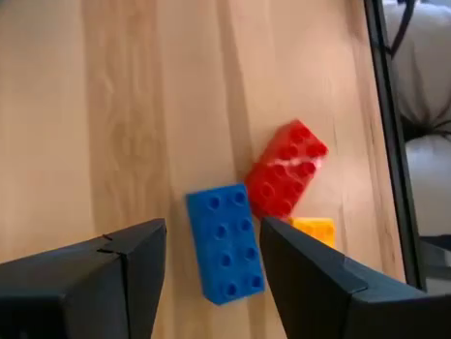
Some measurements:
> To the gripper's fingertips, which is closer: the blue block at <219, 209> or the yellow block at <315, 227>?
The blue block
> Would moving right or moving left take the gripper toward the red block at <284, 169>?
Right
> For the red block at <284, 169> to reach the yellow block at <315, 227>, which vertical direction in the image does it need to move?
Down
